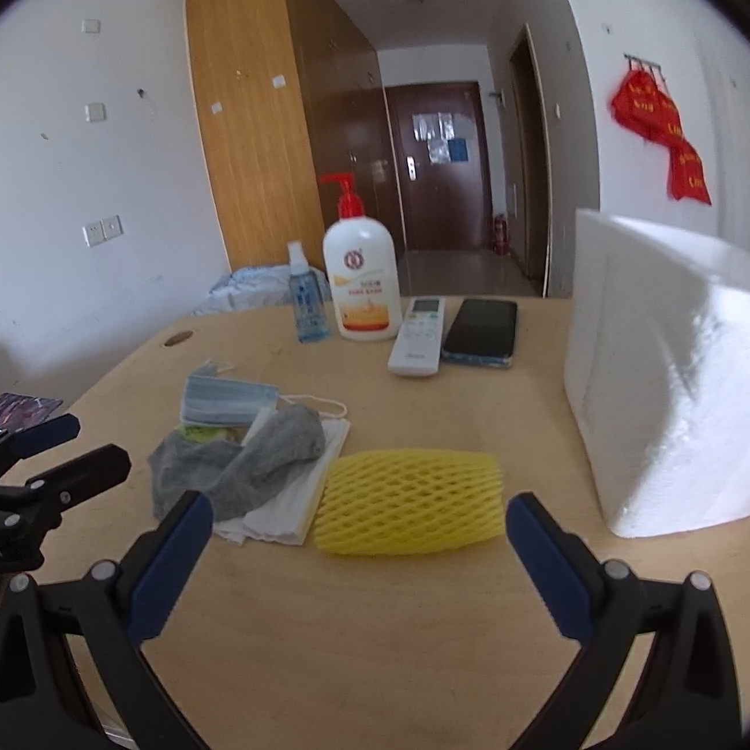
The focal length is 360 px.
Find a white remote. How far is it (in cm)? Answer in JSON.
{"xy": [416, 350], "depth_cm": 35.1}
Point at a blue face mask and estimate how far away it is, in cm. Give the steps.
Position in the image: (212, 402)
Edges: (223, 426), (234, 380)
Apparent span = √((234 − 223)² + (426 − 380)²) = 47 px
Actual span ≈ 4.1 cm
Depth = focal length × actual span / apparent span = 360 × 4.1 / 47 = 31.4 cm
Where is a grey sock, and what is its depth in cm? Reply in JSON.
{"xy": [237, 477], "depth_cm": 22.8}
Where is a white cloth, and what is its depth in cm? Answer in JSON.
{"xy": [285, 519], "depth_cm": 21.5}
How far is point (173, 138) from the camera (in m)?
1.179
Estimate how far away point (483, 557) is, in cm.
18.0
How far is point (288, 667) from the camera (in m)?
0.139
